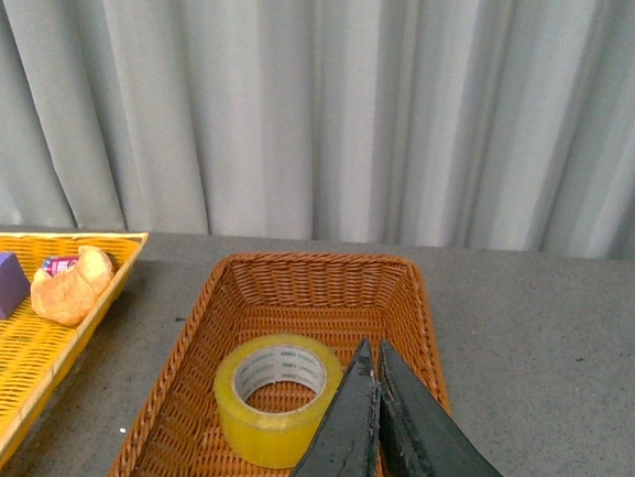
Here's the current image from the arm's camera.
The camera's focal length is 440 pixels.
Pixel (405, 372) and pixel (584, 17): which one is nearer to the camera? Return JSON.
Answer:
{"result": "pixel (405, 372)"}
Pixel (381, 197) and pixel (514, 80): which one is nearer to the camera? Return JSON.
Answer:
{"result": "pixel (514, 80)"}
What's the range from the camera to pixel (218, 240) (m)? Return JSON.
Answer:
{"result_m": 0.717}
distance from camera to pixel (543, 176) (m)? Return JSON.
Answer:
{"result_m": 0.628}
depth of pixel (567, 236)
Give it in m. Return JSON.
Answer:
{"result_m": 0.696}
How far would I have to move to get from pixel (514, 80) to pixel (543, 176) in a straight line (m)? Return JSON.
Answer:
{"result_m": 0.142}
